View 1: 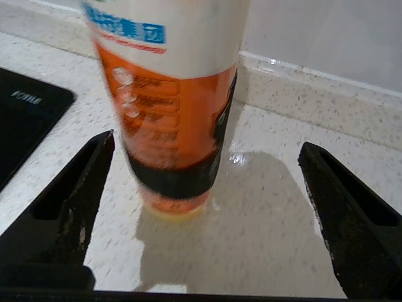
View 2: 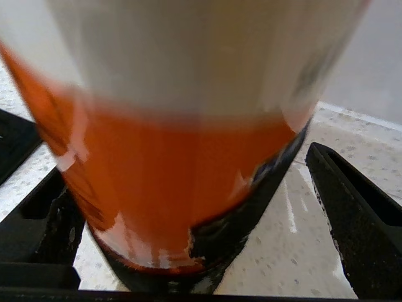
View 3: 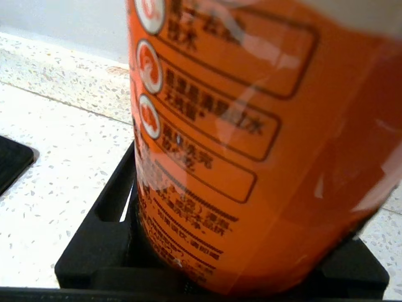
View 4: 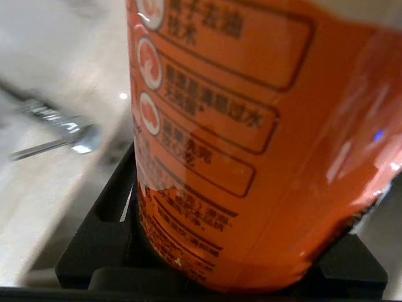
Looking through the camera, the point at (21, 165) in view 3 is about 6.4 in away.
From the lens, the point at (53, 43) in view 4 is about 16.0 in away.
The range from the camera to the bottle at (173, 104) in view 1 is 4.0 in.
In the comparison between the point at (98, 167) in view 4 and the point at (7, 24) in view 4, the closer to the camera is the point at (7, 24) in view 4.
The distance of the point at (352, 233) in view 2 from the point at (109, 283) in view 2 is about 4.1 in.
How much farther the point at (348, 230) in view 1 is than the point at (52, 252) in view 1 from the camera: 1.0 in.
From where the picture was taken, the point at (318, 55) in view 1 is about 9.2 in away.
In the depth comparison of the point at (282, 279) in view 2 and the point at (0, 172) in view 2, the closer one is the point at (282, 279) in view 2.
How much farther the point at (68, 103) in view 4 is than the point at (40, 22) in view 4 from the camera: 3.1 in.
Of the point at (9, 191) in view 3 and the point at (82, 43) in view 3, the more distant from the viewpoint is the point at (82, 43) in view 3.
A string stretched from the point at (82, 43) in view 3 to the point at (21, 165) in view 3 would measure 4.1 in.
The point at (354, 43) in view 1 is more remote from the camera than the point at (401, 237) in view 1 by 5.7 in.
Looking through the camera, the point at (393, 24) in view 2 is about 6.0 in away.
